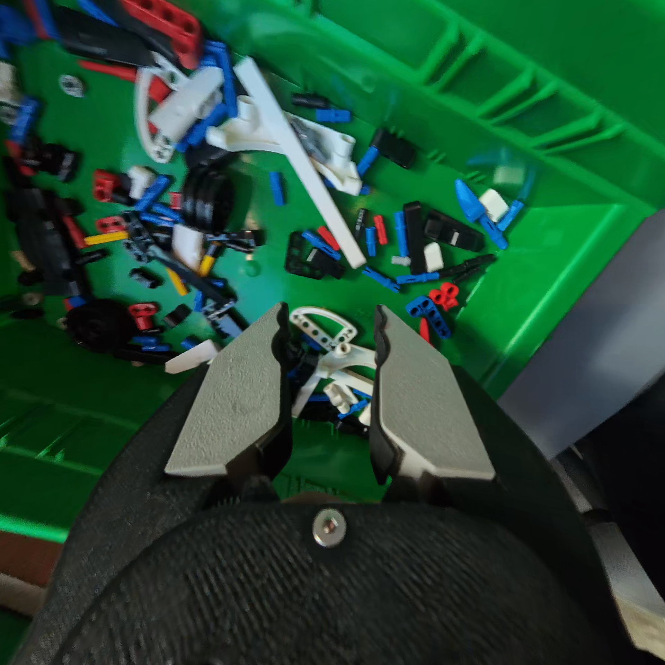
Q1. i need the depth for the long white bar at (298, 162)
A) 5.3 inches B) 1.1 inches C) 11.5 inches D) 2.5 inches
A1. A) 5.3 inches

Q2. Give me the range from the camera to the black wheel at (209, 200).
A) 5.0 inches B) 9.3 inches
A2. A) 5.0 inches

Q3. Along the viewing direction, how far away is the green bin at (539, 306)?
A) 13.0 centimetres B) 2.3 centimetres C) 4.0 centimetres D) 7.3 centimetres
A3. A) 13.0 centimetres

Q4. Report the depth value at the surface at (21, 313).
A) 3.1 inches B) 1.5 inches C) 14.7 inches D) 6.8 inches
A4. D) 6.8 inches

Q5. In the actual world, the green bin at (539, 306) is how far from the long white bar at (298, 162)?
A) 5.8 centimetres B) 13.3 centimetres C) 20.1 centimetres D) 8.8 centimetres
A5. B) 13.3 centimetres

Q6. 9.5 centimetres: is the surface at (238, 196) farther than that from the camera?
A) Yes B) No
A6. A) Yes

